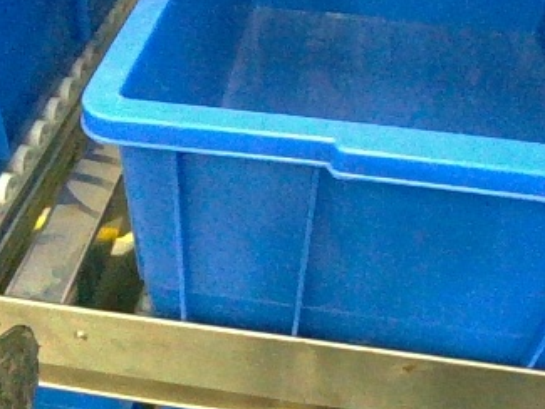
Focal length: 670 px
Let me know whether the surface at column 238, row 242 is farther from the camera than 880 mm. True or false?
Answer: False.
Can you tell me which is farther away, the surface at column 145, row 128 or the surface at column 460, row 88?
Answer: The surface at column 460, row 88.
Tell me the distance between the camera and the surface at column 342, row 220.
Answer: 327 mm.
Guess how far the surface at column 180, row 329 is from the lens.
Answer: 363 mm.
What's the depth to the surface at column 349, row 383?
Answer: 383 mm.
How far is the surface at column 342, row 220 located from the surface at column 238, row 242?
Answer: 58 mm.
